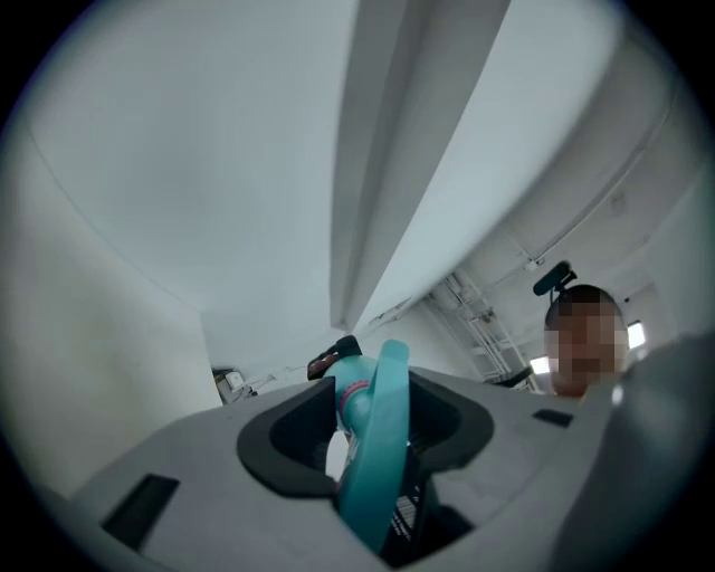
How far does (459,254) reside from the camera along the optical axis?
4.301 ft

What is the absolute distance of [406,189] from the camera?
1.266 ft

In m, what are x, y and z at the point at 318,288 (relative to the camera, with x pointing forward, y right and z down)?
(0.828, -0.214, 0.020)

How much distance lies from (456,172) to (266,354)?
1678mm

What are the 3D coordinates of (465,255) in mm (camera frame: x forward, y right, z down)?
(1555, 1055, -302)

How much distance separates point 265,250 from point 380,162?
0.404 meters

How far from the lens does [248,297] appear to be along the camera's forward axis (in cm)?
57.0

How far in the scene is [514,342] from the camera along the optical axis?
1.679 meters

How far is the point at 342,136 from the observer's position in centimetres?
29.0

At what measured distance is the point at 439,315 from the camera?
2680mm

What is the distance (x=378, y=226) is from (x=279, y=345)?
49.48 inches

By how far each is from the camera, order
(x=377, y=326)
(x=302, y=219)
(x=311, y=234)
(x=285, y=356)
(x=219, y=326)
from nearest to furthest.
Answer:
(x=302, y=219)
(x=311, y=234)
(x=219, y=326)
(x=285, y=356)
(x=377, y=326)

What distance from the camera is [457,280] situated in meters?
2.133

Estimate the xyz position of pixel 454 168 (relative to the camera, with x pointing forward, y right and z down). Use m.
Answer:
(0.313, 0.211, -0.268)

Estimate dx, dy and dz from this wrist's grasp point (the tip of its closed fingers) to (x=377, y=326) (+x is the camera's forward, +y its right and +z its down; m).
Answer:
(2.173, 0.203, 0.527)

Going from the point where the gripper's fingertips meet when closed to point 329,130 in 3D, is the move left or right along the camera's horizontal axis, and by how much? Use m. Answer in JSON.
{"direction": "left", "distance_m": 0.073}

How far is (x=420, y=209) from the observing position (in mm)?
394

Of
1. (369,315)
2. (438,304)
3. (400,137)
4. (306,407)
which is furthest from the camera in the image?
(438,304)

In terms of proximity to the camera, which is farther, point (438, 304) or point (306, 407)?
point (438, 304)

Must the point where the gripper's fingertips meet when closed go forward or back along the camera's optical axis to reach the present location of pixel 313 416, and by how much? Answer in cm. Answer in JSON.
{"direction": "back", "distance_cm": 3.7}

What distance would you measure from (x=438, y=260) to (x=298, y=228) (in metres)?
0.888

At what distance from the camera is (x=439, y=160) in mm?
274

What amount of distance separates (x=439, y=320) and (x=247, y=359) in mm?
2715

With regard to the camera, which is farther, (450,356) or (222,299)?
(450,356)

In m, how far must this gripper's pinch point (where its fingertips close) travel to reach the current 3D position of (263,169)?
0.378

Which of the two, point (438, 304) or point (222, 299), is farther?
point (438, 304)

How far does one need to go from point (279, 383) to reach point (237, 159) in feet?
7.600
